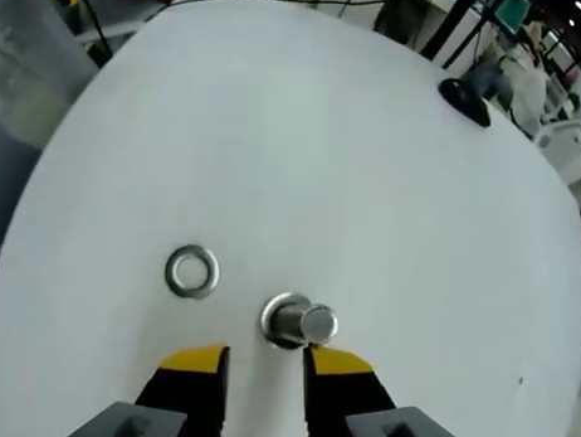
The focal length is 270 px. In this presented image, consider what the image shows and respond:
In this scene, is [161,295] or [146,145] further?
[146,145]

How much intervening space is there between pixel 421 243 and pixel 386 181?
62 mm

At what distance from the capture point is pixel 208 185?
0.185 metres

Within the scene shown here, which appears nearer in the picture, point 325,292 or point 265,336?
point 265,336

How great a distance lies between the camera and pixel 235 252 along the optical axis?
0.568 ft

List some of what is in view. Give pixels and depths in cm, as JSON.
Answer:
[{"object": "large upright bolt", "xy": [301, 323], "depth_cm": 10.6}, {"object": "loose large washer", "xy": [191, 271], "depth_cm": 16.2}]

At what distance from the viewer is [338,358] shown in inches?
3.43

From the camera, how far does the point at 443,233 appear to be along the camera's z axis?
0.224 m

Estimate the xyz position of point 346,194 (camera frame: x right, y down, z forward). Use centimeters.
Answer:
(4.5, -1.9, 21.0)

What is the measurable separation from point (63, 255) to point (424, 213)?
301mm

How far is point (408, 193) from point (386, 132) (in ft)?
0.219

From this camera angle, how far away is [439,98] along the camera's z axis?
31.2cm

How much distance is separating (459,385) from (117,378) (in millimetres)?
287

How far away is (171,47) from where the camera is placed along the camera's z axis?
0.764 ft

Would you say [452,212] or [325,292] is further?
[452,212]

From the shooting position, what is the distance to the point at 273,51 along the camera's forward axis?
25.9 cm

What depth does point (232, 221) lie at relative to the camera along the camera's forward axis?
0.180 m

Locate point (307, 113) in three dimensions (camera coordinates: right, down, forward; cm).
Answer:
(1.7, -9.5, 23.2)
